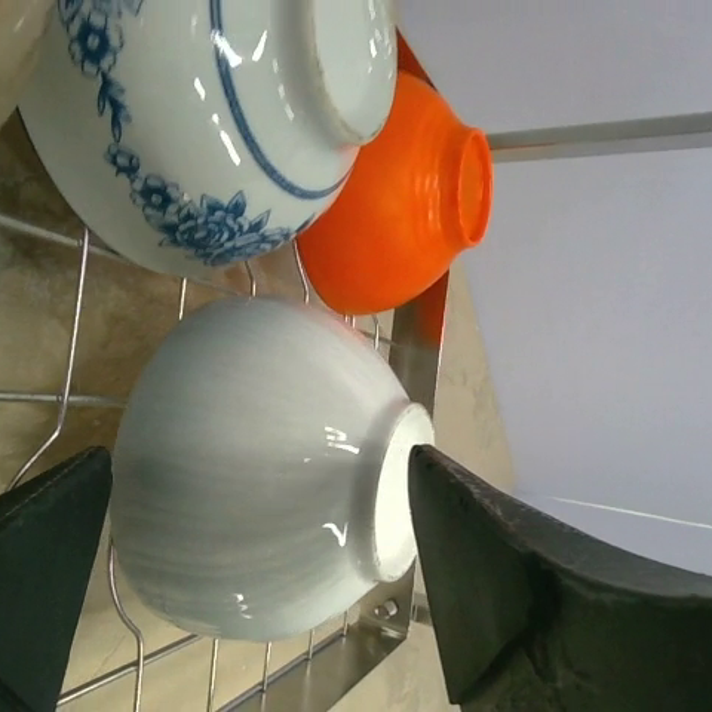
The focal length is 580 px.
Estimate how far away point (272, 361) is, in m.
0.16
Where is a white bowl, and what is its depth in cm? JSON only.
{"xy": [255, 519], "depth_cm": 14.8}
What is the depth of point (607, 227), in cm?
51.2
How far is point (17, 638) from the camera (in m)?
0.09
